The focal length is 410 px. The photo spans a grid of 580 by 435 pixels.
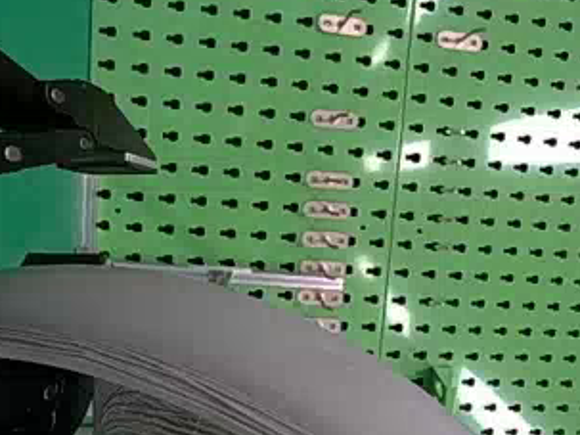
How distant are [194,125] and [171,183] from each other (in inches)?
3.71

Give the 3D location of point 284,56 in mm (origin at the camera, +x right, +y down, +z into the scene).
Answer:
(-8, -249, 641)

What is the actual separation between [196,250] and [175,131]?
0.603 feet

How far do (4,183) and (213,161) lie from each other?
0.877 feet

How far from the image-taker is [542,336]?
68.9cm

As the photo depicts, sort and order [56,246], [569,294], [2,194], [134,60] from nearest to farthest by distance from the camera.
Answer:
[2,194] → [56,246] → [134,60] → [569,294]

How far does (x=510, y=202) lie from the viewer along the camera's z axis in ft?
2.21

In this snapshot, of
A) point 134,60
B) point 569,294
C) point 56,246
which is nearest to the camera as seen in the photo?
point 56,246

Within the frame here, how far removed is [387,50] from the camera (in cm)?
64.7

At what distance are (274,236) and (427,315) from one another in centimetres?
28.9

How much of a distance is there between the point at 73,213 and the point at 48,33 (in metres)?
0.23

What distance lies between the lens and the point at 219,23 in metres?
0.64

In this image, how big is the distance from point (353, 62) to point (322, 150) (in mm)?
146

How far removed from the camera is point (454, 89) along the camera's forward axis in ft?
2.15

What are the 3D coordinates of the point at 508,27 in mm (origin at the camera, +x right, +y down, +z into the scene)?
(360, -314, 653)

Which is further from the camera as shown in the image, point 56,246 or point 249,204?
point 249,204

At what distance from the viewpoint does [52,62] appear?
0.54 m

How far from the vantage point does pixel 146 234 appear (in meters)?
0.65

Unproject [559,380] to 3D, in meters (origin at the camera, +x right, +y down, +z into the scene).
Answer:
(0.482, 0.291, 0.695)

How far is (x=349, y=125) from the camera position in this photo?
65.2 centimetres

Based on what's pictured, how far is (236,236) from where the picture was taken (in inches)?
25.78

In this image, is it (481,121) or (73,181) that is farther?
(481,121)
